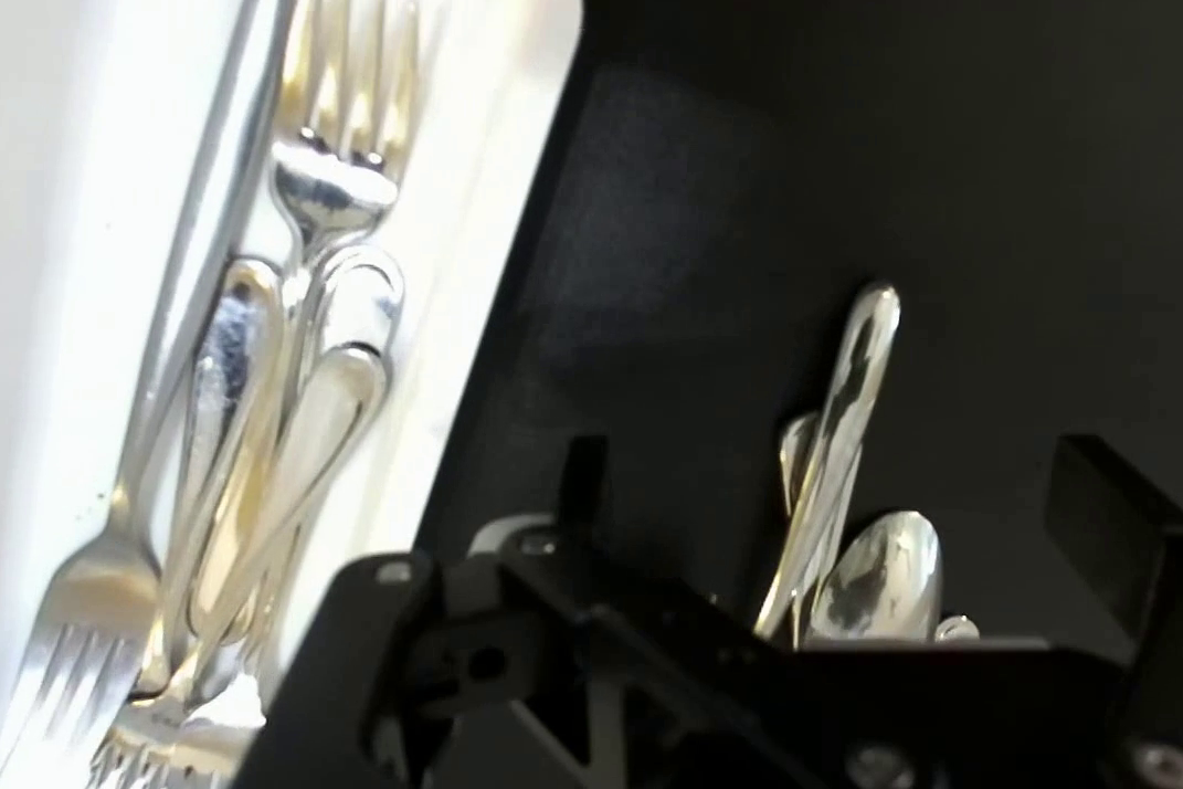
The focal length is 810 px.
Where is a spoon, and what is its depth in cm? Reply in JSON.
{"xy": [882, 578], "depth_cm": 23.4}
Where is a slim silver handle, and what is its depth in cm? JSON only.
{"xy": [846, 435], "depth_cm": 22.3}
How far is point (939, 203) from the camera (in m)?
0.204
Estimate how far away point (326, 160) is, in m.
0.176
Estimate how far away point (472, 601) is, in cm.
11.3
